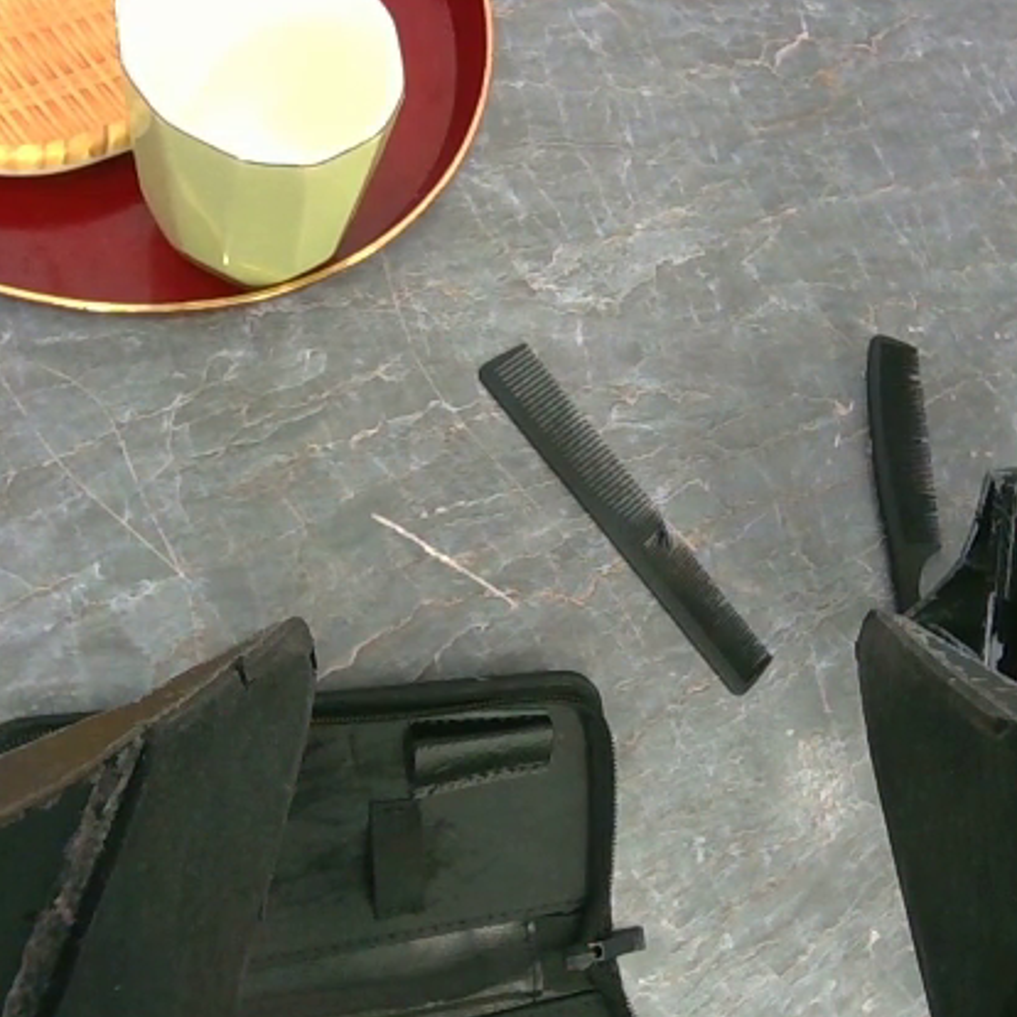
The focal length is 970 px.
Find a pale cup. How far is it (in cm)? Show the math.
Position in the image: (259, 97)
Opposite edges: (130, 120), (403, 85)
Size in pixels = sqrt((403 - 130)^2 + (120 - 85)^2) = 275 px
Real size ≈ 8.2 cm
Depth = focal length * real size / size in pixels = 970 * 8.2 / 275 = 28.9 cm
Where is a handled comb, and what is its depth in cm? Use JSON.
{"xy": [902, 458], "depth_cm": 49.2}
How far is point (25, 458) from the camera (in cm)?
34.4
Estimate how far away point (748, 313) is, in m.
0.479
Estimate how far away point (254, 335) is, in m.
0.385
